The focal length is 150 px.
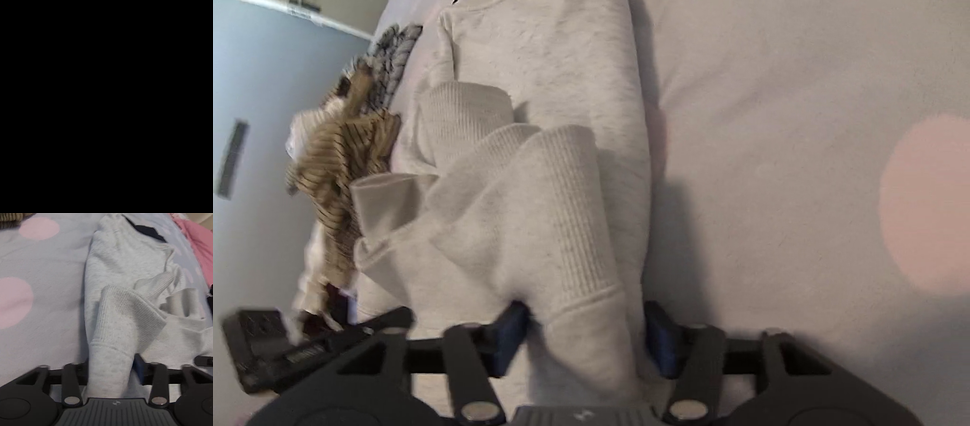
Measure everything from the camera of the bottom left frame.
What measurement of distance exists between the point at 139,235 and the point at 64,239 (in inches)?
8.42

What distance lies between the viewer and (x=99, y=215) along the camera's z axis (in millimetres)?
321

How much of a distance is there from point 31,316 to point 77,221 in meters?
0.232

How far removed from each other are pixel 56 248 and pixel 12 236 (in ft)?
0.266

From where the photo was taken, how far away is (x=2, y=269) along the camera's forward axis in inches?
6.06

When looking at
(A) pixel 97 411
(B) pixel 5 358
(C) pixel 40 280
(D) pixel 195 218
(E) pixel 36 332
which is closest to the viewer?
(A) pixel 97 411

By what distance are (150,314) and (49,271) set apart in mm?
149

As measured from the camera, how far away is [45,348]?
156 millimetres

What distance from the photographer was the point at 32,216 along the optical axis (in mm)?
206

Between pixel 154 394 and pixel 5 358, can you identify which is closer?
pixel 154 394

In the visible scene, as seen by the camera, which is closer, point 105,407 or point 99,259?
point 105,407

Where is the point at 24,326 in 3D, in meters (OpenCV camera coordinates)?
(-0.094, 0.007, 0.152)

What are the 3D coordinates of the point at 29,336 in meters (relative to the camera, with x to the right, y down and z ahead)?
(-0.088, 0.018, 0.151)

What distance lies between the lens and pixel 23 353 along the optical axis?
0.464 feet

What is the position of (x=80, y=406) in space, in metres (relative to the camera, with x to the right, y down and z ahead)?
(-0.012, 0.039, 0.058)

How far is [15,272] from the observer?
0.163 m

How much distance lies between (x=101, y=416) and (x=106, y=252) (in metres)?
0.230

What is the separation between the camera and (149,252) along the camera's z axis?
33.8 cm

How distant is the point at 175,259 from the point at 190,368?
0.515 m

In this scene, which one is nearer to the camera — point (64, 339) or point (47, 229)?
point (64, 339)

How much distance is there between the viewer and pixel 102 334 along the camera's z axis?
12.7 centimetres

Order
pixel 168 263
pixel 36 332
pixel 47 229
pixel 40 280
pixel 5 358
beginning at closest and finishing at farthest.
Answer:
pixel 5 358 → pixel 36 332 → pixel 40 280 → pixel 47 229 → pixel 168 263

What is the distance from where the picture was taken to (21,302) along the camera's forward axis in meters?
0.158
